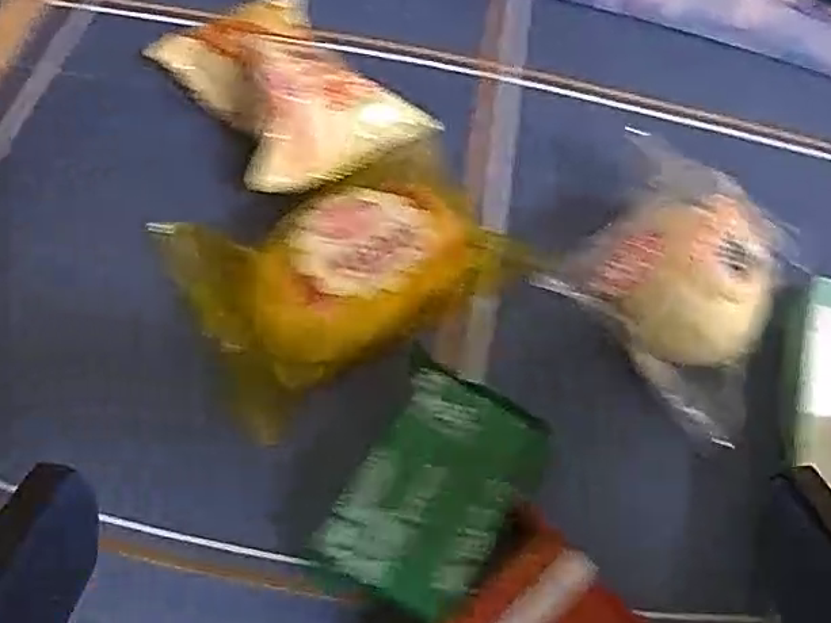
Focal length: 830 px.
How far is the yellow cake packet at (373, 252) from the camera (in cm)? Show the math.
True span ≈ 9.2 cm
Edge pixels: (208, 334), (468, 206)
Span in the image = √((468 - 208)² + (334 - 206)²) = 290 px
Depth = focal length · true span / span in the image = 830 · 9.2 / 290 = 26.3 cm
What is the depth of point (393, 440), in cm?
23.2
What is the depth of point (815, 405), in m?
0.281
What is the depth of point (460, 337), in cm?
28.3
